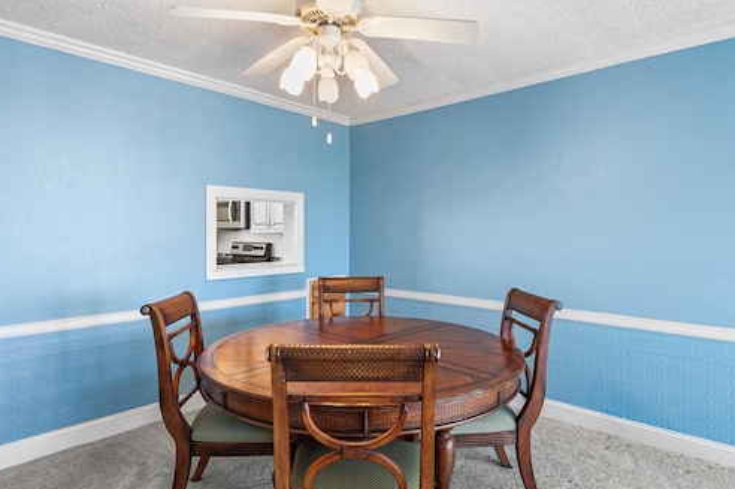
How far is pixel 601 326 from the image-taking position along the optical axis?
115 inches

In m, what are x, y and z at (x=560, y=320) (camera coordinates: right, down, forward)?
(1.31, 0.51, 3.07)

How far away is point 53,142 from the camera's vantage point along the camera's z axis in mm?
2591

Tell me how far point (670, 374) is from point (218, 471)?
2590mm

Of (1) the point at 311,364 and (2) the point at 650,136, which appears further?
(2) the point at 650,136

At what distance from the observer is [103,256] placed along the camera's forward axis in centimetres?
282

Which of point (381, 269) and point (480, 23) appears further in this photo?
point (381, 269)

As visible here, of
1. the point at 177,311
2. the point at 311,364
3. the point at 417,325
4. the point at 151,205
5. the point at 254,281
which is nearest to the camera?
the point at 311,364

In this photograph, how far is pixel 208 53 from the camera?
9.07 ft

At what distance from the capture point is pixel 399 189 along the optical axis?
401cm

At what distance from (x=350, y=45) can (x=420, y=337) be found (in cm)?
142

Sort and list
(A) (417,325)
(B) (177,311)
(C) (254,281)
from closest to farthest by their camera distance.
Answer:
(B) (177,311), (A) (417,325), (C) (254,281)

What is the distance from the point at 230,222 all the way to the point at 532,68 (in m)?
4.16

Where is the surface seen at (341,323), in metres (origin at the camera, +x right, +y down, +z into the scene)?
(-0.15, 0.44, 2.56)

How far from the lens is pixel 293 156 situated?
3.88 m

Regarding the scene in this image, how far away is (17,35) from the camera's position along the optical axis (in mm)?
2411

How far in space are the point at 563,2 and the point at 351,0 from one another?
123 centimetres

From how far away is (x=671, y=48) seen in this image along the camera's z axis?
2.56 metres

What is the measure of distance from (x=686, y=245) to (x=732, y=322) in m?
0.46

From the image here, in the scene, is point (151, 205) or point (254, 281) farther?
point (254, 281)

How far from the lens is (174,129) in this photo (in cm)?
310

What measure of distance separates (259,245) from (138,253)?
255 centimetres

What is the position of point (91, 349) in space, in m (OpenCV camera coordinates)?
(-1.69, 0.63, 2.79)
